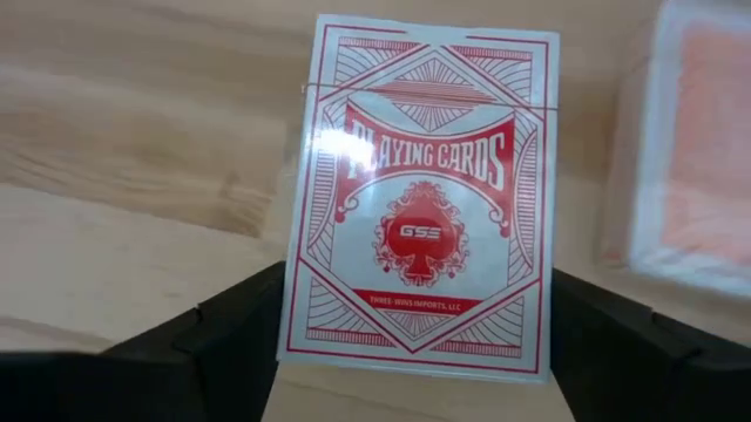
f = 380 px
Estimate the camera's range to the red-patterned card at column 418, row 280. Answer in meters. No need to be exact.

0.10

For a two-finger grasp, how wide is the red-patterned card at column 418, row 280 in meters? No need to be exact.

0.07

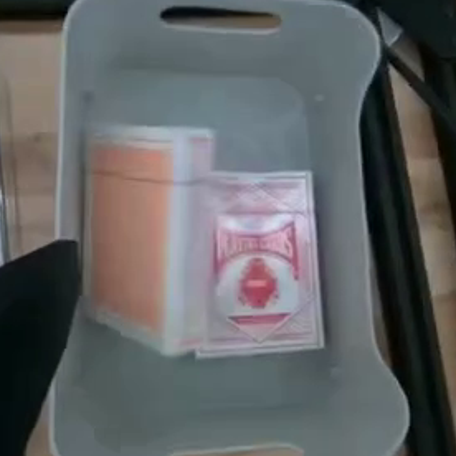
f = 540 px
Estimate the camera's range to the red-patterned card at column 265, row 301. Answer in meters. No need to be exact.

0.26

